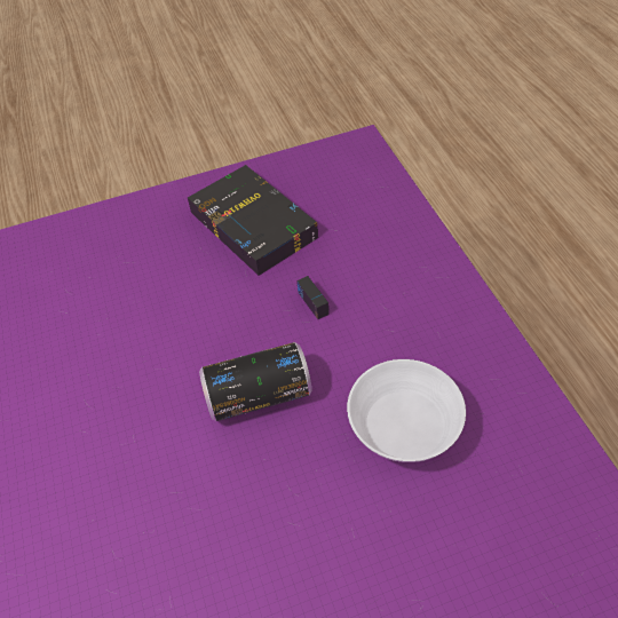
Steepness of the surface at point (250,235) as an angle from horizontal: 0°
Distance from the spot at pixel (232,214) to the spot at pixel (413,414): 39.9 cm
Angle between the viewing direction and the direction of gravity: 39°
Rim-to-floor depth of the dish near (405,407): 3.7 cm
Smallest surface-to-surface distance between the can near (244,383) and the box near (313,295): 7.2 cm
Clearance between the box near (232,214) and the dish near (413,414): 23.8 cm
